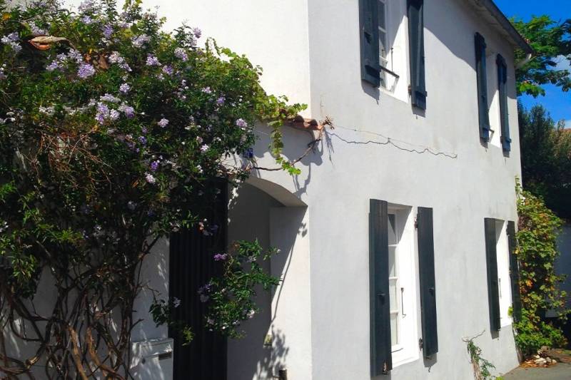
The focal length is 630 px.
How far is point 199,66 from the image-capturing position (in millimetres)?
4066

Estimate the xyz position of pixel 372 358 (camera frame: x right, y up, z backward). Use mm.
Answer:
(807, -1567, -5875)

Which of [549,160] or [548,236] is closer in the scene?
[548,236]

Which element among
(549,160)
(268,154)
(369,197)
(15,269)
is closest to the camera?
(15,269)

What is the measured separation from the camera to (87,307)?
12.1 feet

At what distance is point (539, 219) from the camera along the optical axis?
10.3m

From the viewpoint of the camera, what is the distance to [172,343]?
414 centimetres

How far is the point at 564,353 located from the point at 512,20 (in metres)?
7.29

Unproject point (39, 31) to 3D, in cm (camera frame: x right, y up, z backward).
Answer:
(-142, 91, -364)

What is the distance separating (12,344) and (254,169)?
80.5 inches

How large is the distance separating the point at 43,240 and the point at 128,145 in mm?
671

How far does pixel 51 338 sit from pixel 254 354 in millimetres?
2244

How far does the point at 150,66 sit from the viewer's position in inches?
149

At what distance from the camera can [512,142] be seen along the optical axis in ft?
35.5

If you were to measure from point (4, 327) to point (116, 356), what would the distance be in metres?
0.65

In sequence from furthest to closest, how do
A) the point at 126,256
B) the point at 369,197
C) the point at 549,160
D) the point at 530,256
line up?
1. the point at 549,160
2. the point at 530,256
3. the point at 369,197
4. the point at 126,256

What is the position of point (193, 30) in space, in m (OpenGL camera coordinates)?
(-0.60, 1.05, -4.14)

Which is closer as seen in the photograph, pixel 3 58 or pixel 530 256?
pixel 3 58

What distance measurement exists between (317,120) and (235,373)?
2.36 metres

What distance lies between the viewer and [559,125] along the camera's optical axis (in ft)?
56.1

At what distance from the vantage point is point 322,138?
219 inches

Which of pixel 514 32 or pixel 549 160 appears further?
pixel 549 160

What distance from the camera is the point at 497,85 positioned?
1038cm
